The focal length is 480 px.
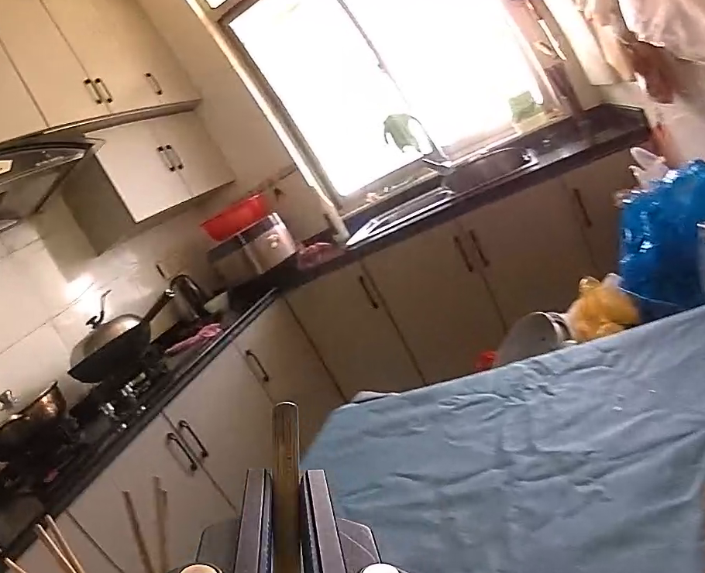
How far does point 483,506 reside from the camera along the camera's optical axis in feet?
1.326

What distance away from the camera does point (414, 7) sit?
5.964 ft

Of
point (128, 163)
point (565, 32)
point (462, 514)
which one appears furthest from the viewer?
point (128, 163)

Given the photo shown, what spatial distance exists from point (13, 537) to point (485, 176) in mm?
1694

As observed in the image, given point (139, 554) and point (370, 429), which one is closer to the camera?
point (370, 429)

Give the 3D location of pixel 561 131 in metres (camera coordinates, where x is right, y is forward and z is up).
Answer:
(0.837, 1.692, 0.631)

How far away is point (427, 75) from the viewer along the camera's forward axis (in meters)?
1.939

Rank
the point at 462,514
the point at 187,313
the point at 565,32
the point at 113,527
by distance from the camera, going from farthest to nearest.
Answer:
the point at 187,313
the point at 565,32
the point at 113,527
the point at 462,514

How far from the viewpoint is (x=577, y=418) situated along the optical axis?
17.78 inches

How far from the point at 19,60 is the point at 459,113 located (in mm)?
1767

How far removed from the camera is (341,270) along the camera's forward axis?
5.588 feet

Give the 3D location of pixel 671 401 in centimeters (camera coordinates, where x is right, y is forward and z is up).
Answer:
(32.9, 39.3, -9.8)

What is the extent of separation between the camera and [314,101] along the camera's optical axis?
215.5 cm

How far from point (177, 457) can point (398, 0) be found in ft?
6.501

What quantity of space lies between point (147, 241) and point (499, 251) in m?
1.510

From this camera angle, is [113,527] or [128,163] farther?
[128,163]

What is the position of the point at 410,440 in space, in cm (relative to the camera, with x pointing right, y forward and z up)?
(7.5, 56.7, -18.9)

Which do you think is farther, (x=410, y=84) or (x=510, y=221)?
(x=410, y=84)

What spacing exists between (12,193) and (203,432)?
1.001 metres

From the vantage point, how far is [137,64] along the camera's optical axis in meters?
1.833

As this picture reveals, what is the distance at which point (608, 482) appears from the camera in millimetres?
351

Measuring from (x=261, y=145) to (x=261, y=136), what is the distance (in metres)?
0.047

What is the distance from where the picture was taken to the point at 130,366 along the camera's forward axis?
1352mm
